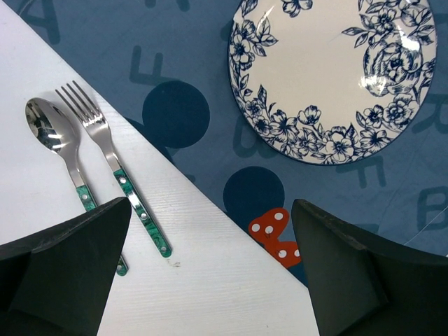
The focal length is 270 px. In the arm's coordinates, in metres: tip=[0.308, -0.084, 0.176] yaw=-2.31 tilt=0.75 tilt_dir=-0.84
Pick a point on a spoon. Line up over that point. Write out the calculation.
Spoon: pixel (50, 126)
Spot straight below the gripper: (204, 168)
Gap right in the image ≈ -0.152 m
Gap up in the image ≈ 0.047 m
Image right, in the arm's axes = (cos(yaw), sin(yaw)) = (cos(-2.31), sin(-2.31)) = (-0.674, -0.739)
Image up, in the arm's axes = (-sin(yaw), cos(yaw)) = (0.739, -0.674)
Move = gap right · image right + gap up · image up = -0.152 · (-0.674, -0.739) + 0.047 · (0.739, -0.674) = (0.137, 0.081) m
Target = tip + move = (0.308, -0.084) + (0.137, 0.081) = (0.445, -0.003) m
Distance to move = √(0.137² + 0.081²) = 0.159 m
Lined up to begin with (within 0.02 m)? 0.159 ≥ 0.02, so no
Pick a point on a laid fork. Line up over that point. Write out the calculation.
Laid fork: pixel (85, 108)
Spot straight below the gripper: (204, 168)
Gap right in the image ≈ -0.126 m
Gap up in the image ≈ 0.065 m
Image right, in the arm's axes = (cos(yaw), sin(yaw)) = (cos(-2.31), sin(-2.31)) = (-0.674, -0.739)
Image up, in the arm's axes = (-sin(yaw), cos(yaw)) = (0.739, -0.674)
Move = gap right · image right + gap up · image up = -0.126 · (-0.674, -0.739) + 0.065 · (0.739, -0.674) = (0.133, 0.049) m
Target = tip + move = (0.308, -0.084) + (0.133, 0.049) = (0.441, -0.035) m
Distance to move = √(0.133² + 0.049²) = 0.142 m
Lined up to begin with (within 0.02 m)? 0.142 ≥ 0.02, so no
